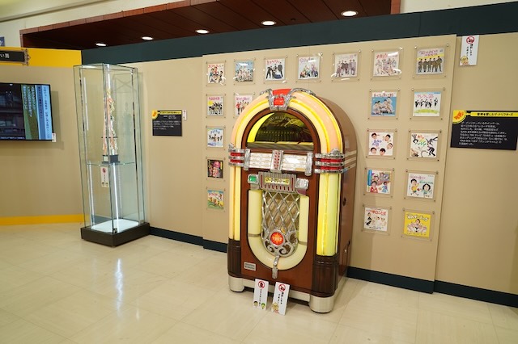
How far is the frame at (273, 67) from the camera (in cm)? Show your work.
Edge pixels: (274, 58), (274, 80)
Physical size ≈ 19.6 cm
Apparent size = 80 − 58 = 22 px
Focal length ≈ 340 px
Distance = focal length × physical size / apparent size = 340 × 19.6 / 22 = 302.9 cm
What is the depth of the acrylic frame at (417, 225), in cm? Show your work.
Edge pixels: (403, 224), (431, 224)
Physical size ≈ 22.2 cm
Apparent size = 431 − 403 = 28 px
Distance = focal length × physical size / apparent size = 340 × 22.2 / 28 = 269.6 cm
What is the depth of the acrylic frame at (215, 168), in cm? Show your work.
Edge pixels: (215, 159), (215, 178)
Physical size ≈ 18.9 cm
Apparent size = 178 − 159 = 19 px
Distance = focal length × physical size / apparent size = 340 × 18.9 / 19 = 338.2 cm
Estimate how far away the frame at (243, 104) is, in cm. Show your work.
Edge pixels: (237, 93), (237, 116)
Physical size ≈ 21.8 cm
Apparent size = 116 − 93 = 23 px
Distance = focal length × physical size / apparent size = 340 × 21.8 / 23 = 322.3 cm
